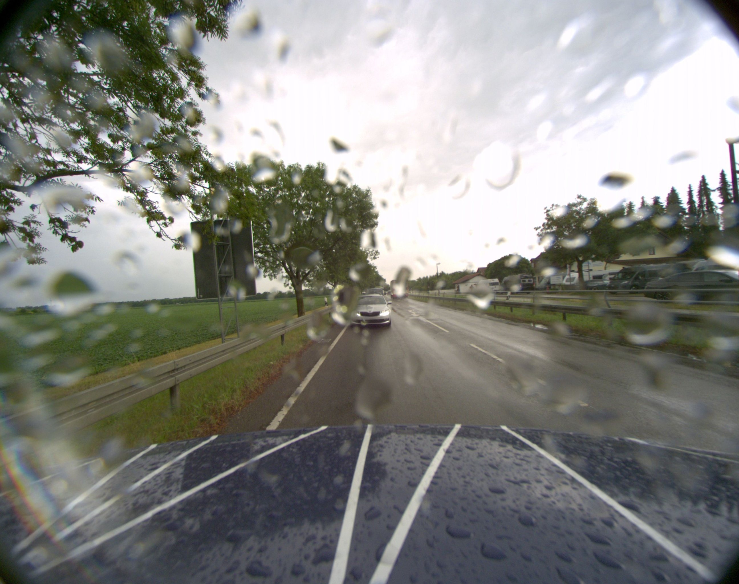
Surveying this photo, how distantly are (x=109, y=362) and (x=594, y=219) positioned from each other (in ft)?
125

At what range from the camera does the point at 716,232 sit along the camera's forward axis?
36908mm

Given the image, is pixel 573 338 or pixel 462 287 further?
pixel 462 287

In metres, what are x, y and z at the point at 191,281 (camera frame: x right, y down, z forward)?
(-5.66, -0.42, 8.18)

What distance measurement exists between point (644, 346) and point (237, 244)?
1152cm

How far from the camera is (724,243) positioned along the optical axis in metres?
35.5

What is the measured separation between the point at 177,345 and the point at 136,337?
29.4 ft

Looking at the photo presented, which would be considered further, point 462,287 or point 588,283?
point 462,287

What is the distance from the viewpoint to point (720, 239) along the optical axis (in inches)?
1449

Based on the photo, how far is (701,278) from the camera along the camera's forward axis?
11900mm

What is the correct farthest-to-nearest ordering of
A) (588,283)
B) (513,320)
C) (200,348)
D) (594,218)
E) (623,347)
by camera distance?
(588,283)
(594,218)
(200,348)
(513,320)
(623,347)

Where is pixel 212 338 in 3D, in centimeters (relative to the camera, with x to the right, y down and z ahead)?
(-1148, 312, 1879)

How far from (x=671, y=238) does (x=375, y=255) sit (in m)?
40.8

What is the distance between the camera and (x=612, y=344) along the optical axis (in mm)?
8270

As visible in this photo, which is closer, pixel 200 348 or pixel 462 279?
pixel 200 348

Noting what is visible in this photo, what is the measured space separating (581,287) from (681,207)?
33985 millimetres

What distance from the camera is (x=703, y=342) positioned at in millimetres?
6627

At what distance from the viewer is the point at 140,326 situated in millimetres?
29438

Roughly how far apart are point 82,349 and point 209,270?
15.9 metres

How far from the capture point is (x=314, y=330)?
1104 centimetres

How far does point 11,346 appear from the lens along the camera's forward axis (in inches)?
784

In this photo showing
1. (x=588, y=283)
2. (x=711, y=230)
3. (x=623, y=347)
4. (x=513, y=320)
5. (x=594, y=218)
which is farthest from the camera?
(x=711, y=230)

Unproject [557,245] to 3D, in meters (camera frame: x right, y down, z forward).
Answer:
(19.28, -5.05, 26.77)
